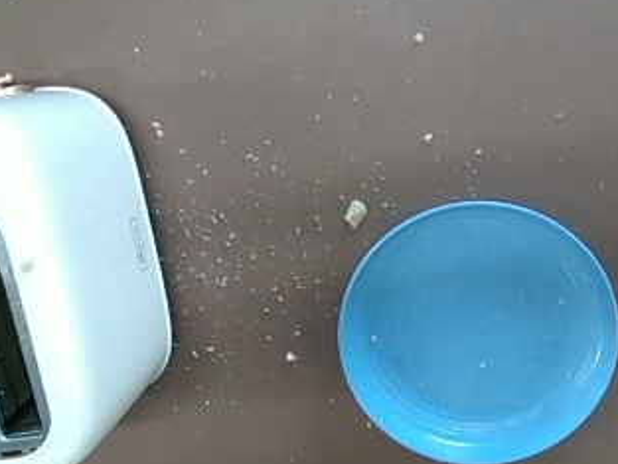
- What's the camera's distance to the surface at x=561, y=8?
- 50 centimeters.
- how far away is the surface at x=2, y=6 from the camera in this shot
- 55 centimeters.
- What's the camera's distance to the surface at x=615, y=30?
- 50 centimeters.
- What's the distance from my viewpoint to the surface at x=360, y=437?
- 59 centimeters.
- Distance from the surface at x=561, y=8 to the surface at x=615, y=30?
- 4 centimeters.
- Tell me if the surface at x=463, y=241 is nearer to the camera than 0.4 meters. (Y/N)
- N.
